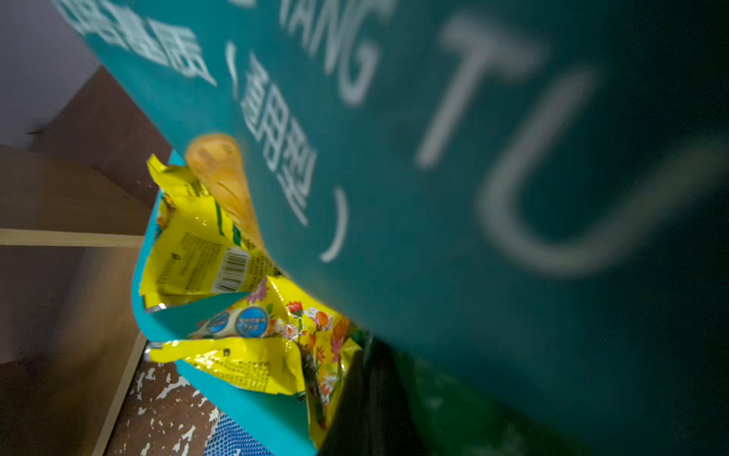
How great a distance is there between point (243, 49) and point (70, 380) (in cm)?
47.9

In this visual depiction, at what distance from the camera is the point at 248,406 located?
14.4 cm

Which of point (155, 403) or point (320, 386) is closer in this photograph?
point (320, 386)

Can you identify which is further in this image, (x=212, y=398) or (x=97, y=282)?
(x=97, y=282)

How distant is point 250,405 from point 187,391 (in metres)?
0.205

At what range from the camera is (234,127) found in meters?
0.079

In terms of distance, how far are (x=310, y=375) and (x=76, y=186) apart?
1.250 ft

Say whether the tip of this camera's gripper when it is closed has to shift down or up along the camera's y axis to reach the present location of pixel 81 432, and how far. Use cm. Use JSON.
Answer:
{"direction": "down", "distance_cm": 17.8}

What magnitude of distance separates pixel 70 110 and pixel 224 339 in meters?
0.588

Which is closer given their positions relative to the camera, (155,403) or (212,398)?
(212,398)

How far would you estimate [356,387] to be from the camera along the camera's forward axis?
2.79 inches

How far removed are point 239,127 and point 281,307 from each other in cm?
9.1

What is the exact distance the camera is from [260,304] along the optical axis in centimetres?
13.7

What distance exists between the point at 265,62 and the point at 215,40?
16mm

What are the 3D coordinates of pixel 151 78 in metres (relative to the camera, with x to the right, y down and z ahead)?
(-0.068, -0.043, 0.081)

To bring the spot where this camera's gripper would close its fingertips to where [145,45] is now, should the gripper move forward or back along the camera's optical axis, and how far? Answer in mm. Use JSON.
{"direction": "back", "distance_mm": 22}

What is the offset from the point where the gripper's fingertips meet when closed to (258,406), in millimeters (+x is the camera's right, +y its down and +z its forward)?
(-65, 45, 49)

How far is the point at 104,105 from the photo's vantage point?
409 mm

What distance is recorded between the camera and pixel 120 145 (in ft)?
1.249

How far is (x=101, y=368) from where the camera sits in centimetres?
30.4

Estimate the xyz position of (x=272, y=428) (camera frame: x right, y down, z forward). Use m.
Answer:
(-0.050, 0.104, 0.139)

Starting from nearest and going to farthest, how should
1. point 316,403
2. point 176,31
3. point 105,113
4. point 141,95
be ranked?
1. point 176,31
2. point 141,95
3. point 316,403
4. point 105,113

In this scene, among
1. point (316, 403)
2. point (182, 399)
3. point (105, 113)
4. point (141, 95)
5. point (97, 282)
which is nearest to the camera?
point (141, 95)

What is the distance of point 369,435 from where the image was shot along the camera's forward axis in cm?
5.8

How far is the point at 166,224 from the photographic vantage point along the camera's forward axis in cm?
14.8

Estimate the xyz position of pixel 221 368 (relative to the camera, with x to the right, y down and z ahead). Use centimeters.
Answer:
(-7.3, 6.9, 13.0)

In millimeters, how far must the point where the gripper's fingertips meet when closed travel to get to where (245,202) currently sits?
77
